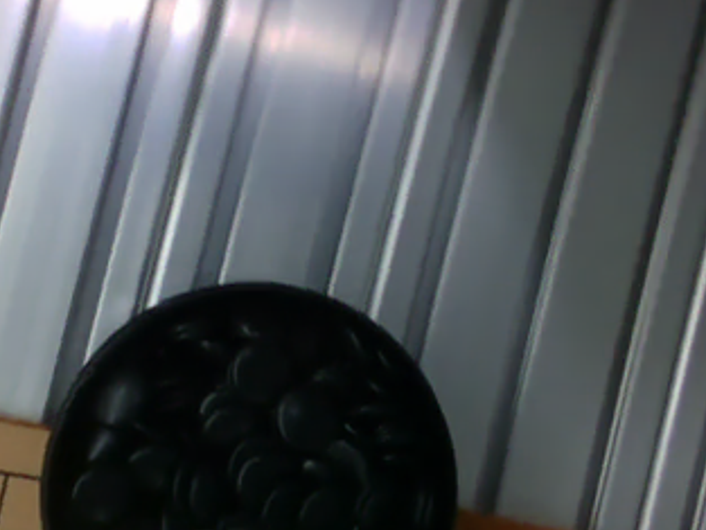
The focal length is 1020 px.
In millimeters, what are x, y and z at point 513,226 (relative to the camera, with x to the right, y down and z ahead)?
(59, -14, 387)

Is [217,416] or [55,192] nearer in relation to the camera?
[217,416]

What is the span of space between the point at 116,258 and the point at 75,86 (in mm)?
62

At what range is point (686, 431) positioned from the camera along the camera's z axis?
1.321 feet

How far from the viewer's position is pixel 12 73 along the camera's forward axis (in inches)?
13.60

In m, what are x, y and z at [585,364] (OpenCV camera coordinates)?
(0.086, 0.037, 0.393)

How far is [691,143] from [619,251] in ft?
0.163

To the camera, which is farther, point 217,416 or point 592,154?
point 592,154

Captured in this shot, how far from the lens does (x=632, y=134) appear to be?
1.303ft

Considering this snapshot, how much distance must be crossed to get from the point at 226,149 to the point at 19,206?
0.249 feet

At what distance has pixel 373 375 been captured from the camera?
32.8cm

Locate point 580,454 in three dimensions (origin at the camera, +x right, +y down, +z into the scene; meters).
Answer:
(0.084, 0.071, 0.393)

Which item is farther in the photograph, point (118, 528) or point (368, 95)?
point (368, 95)

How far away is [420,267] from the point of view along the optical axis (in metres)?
0.379

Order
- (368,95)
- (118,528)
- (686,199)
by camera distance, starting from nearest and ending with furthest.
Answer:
(118,528) < (368,95) < (686,199)

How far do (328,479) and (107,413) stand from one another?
7.4 cm

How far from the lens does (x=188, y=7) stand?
0.359 metres

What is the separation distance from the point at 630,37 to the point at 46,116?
21.8 cm

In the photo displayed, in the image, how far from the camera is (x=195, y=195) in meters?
0.360

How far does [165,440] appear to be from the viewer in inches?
12.32

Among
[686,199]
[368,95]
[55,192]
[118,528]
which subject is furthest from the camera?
[686,199]

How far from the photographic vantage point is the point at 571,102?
0.392 meters

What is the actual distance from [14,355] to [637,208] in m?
0.236
